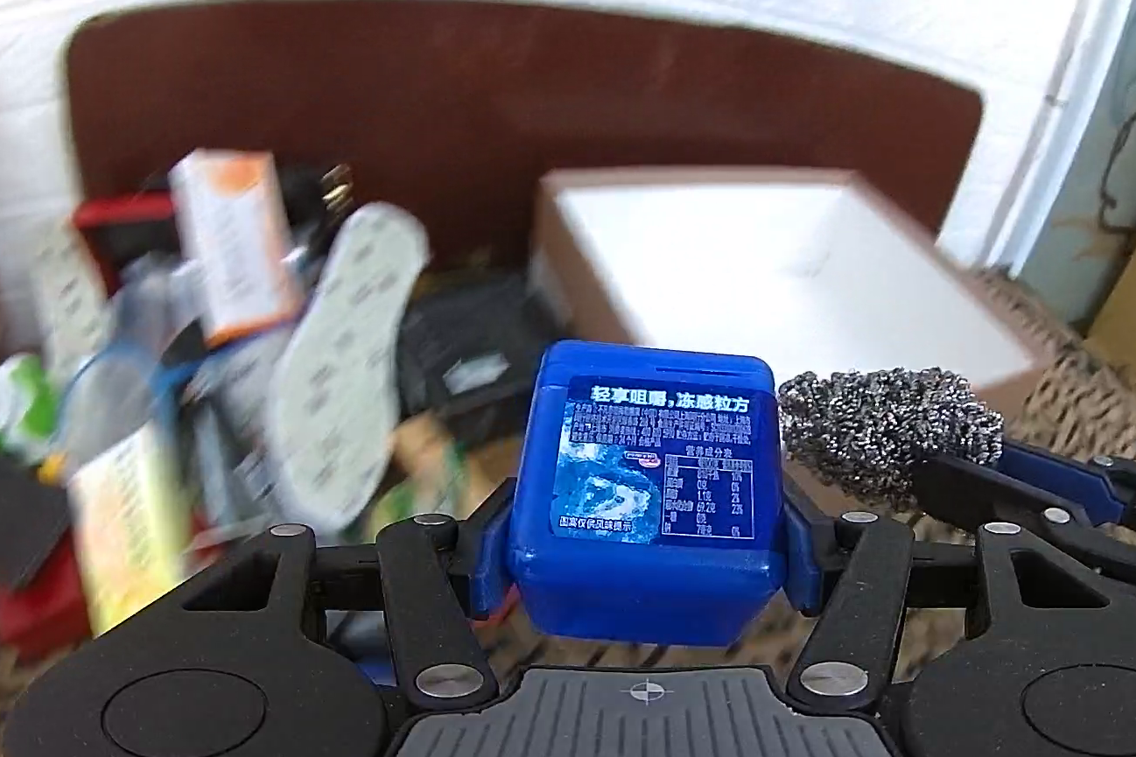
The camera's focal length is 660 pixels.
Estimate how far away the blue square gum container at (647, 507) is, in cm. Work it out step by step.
Physical span ≈ 5.0 cm
Edge pixels: (517, 483), (781, 507)
Apparent span = √((781 − 517)² + (507 − 483)²) = 265 px
Depth = focal length × physical span ÷ apparent span = 660 × 5.0 ÷ 265 = 12.5 cm
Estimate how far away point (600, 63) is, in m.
0.462
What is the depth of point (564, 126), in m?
0.484
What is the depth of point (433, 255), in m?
0.506
